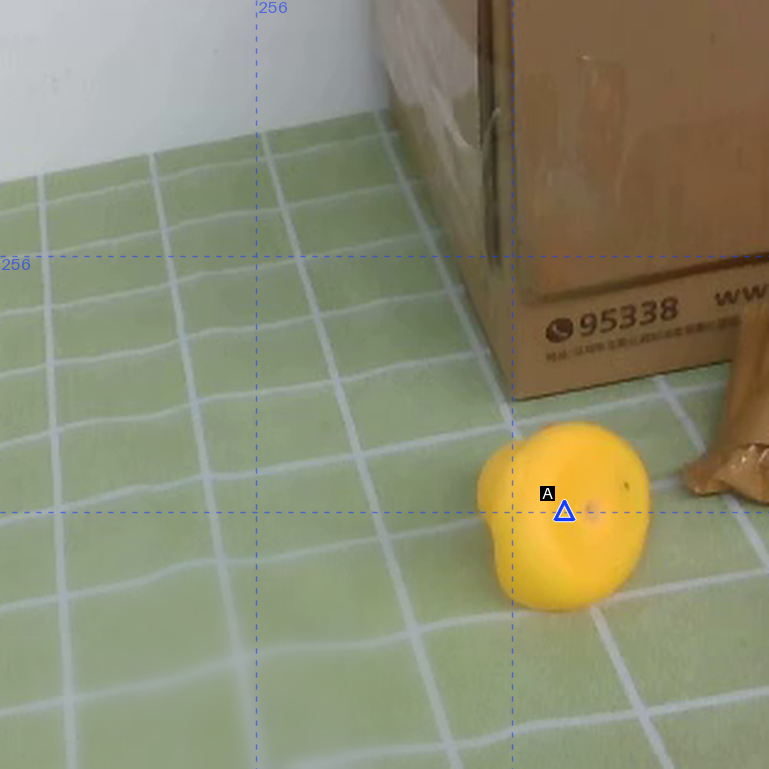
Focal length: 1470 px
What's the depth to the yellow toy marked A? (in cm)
38.2
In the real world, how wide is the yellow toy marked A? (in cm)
4.4
